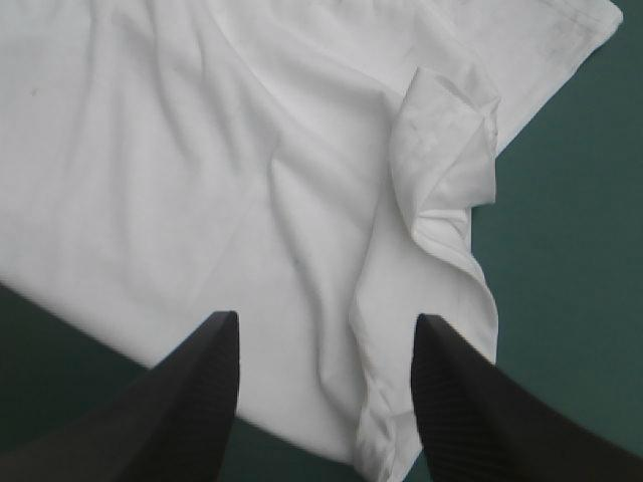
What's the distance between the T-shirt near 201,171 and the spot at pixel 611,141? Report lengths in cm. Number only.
23.9
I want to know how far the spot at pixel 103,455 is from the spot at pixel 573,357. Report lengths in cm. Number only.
26.2
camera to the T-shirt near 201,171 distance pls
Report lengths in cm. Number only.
30.0
